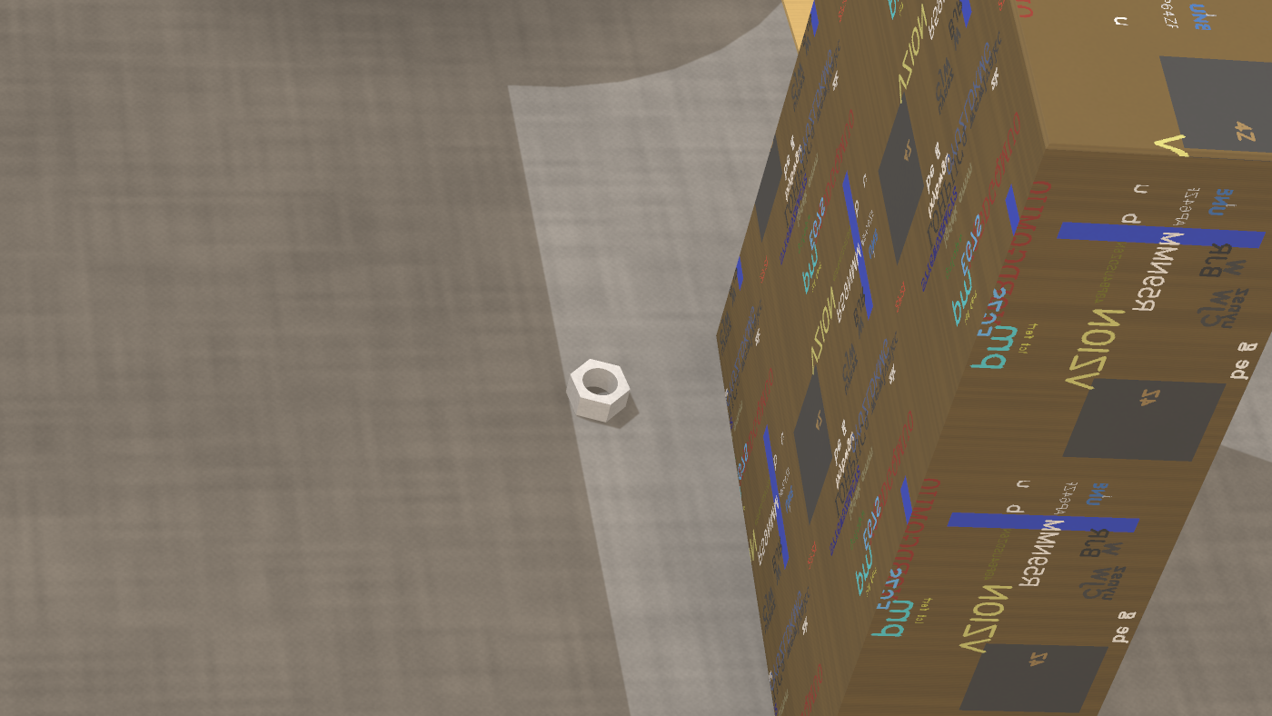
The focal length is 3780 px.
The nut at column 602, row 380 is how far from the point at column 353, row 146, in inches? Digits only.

3.8

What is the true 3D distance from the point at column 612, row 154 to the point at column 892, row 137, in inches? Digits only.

7.8

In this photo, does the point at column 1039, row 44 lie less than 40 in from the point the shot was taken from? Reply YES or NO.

YES.

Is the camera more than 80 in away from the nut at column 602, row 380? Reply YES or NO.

NO.

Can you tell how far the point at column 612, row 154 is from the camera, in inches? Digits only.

38.0

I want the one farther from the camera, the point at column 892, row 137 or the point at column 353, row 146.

point at column 353, row 146

